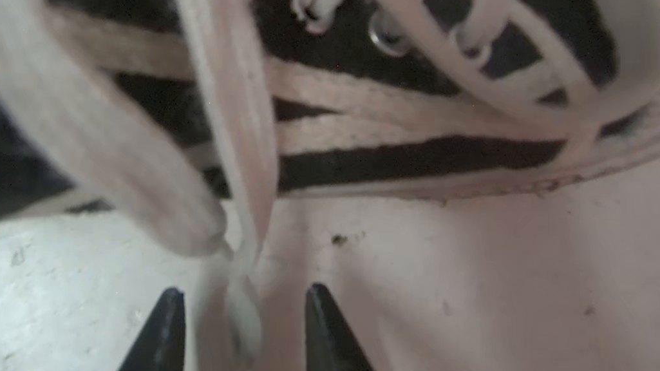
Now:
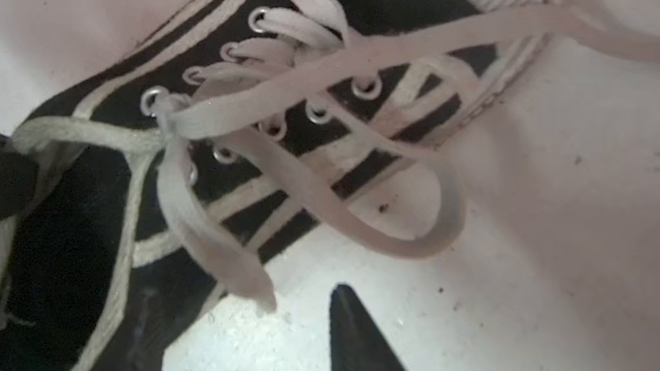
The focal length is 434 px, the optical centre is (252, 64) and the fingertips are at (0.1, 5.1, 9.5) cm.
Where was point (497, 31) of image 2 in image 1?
[647, 97]
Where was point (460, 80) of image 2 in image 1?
[583, 123]
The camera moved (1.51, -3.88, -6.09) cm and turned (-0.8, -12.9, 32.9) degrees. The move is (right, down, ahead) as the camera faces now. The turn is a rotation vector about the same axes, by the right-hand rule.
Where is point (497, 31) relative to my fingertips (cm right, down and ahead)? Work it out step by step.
In image 1: (647, 97)
Lens distortion: small
Without the rotation = (647, 97) rotated by (0.8, 12.9, -32.9) degrees = (806, -216)
Parallax in x = 806 - 497 = 309 px
Pixels from centre = 806 - 252 = 554 px
Depth = (focal length * move right - pixels from centre * move ahead) / parallax = (434 * 1.51 - 554 * (-6.09)) / 309 = (655.34 - (-3373.86)) / 309 = 4029.2 / 309 = 13.0 cm
Right of the camera = (x - centre x) * depth / focal length = (497 - 252) * 13.0 / 434 = 7.3 cm
Down from the camera = (y - centre y) * depth / focal length = (31 - 64) * 13.0 / 434 = -1.0 cm
From the fingertips = (right, down, depth) - fingertips = (7.3, -1.0, 13.0) - (0.1, 5.1, 9.5) = (7.2, -6.1, 3.5) cm
Would closing now pinch that exact spot? no
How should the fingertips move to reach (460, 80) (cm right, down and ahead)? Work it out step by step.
In image 1: (583, 123)
Lens distortion: small
Without the rotation = (583, 123) rotated by (0.8, 12.9, -32.9) degrees = (739, -136)
Parallax in x = 739 - 460 = 279 px
Pixels from centre = 739 - 252 = 487 px
Depth = (focal length * move right - pixels from centre * move ahead) / parallax = (434 * 1.51 - 487 * (-6.09)) / 279 = (655.34 - (-2965.83)) / 279 = 3621.17 / 279 = 13.0 cm
Right of the camera = (x - centre x) * depth / focal length = (460 - 252) * 13.0 / 434 = 6.2 cm
Down from the camera = (y - centre y) * depth / focal length = (80 - 64) * 13.0 / 434 = 0.5 cm
From the fingertips = (right, down, depth) - fingertips = (6.2, 0.5, 13.0) - (0.1, 5.1, 9.5) = (6.1, -4.6, 3.5) cm
Would closing now pinch that exact spot? no
